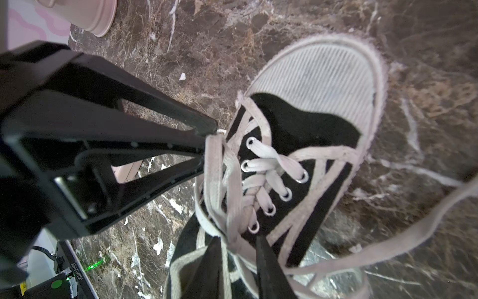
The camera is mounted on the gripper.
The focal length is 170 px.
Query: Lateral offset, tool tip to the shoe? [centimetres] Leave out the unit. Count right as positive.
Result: 3.5
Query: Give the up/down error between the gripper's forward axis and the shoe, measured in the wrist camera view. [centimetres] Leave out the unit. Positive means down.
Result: -3.8
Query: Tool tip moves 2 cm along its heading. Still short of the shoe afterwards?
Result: yes
